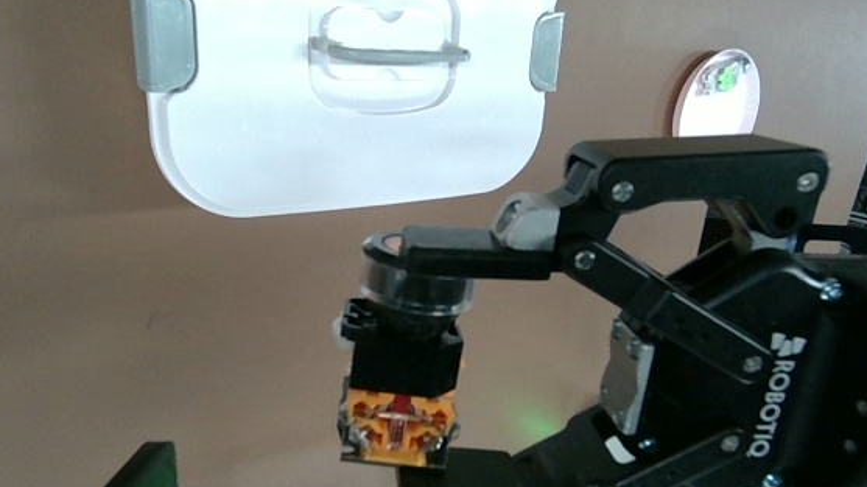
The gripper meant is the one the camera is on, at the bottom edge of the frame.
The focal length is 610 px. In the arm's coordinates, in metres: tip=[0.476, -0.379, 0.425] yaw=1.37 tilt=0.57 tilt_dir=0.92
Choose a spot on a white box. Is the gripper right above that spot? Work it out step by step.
White box: pixel (357, 156)
Spot straight below the gripper: (340, 460)
Gap right in the picture ~ 0.140 m
Gap up in the picture ~ 0.035 m
Picture right, in the arm's axes = (cos(yaw), sin(yaw)) = (cos(1.37), sin(1.37)) = (0.199, 0.980)
Picture up, in the arm's axes = (-sin(yaw), cos(yaw)) = (-0.980, 0.199)
Move = gap right * picture right + gap up * picture up = 0.140 * (0.199, 0.980) + 0.035 * (-0.980, 0.199) = (-0.006, 0.144) m
New position = tip + move = (0.476, -0.379) + (-0.006, 0.144) = (0.470, -0.235) m
Length of the move = sqrt((-0.006)**2 + 0.144**2) = 0.144 m
Lined up (within 0.02 m)? 0.144 >= 0.02, so no
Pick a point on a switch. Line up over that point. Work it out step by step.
Switch: pixel (400, 391)
Spot straight below the gripper: (340, 460)
Gap right in the picture ~ 0.017 m
Gap up in the picture ~ 0.020 m
Picture right, in the arm's axes = (cos(yaw), sin(yaw)) = (cos(1.37), sin(1.37)) = (0.199, 0.980)
Picture up, in the arm's axes = (-sin(yaw), cos(yaw)) = (-0.980, 0.199)
Move = gap right * picture right + gap up * picture up = 0.017 * (0.199, 0.980) + 0.020 * (-0.980, 0.199) = (-0.016, 0.021) m
New position = tip + move = (0.476, -0.379) + (-0.016, 0.021) = (0.460, -0.358) m
Length of the move = sqrt((-0.016)**2 + 0.021**2) = 0.026 m
Lined up already (within 0.02 m)? 0.026 >= 0.02, so no
